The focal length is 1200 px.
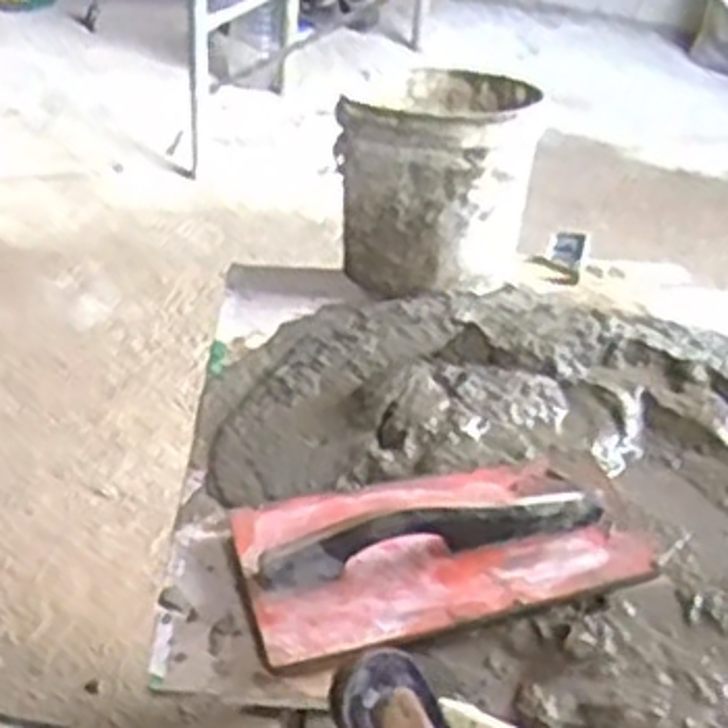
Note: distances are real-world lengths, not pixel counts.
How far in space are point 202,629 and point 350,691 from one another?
415 millimetres

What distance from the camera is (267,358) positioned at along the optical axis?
1135 millimetres

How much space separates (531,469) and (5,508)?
1.45 meters

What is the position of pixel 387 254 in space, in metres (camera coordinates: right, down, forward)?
(0.022, -0.107, 1.220)

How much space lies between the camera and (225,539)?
91.9 cm

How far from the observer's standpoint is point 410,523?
868 millimetres

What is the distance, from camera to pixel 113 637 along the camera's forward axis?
190.8cm

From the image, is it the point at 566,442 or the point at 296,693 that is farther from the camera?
the point at 566,442

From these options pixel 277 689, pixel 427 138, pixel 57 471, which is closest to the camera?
pixel 277 689

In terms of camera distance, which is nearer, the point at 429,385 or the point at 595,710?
the point at 595,710

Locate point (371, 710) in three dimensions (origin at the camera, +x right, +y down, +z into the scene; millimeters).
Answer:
(3, 135, 458)

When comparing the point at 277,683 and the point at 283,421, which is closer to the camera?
the point at 277,683

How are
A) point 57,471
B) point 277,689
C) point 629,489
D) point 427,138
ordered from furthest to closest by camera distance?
point 57,471, point 427,138, point 629,489, point 277,689

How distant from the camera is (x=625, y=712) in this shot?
828 millimetres

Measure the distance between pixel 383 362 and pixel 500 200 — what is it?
9.39 inches

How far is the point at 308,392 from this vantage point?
3.486 feet

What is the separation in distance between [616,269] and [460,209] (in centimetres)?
22.8

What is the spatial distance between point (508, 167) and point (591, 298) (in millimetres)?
174

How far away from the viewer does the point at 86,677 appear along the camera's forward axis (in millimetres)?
1841

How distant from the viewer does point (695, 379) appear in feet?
3.66

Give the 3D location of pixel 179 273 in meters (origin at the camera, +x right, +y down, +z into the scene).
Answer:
(-0.450, -0.219, 2.940)

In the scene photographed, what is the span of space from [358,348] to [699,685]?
17.04 inches

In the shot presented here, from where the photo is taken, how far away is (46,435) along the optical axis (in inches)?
91.74
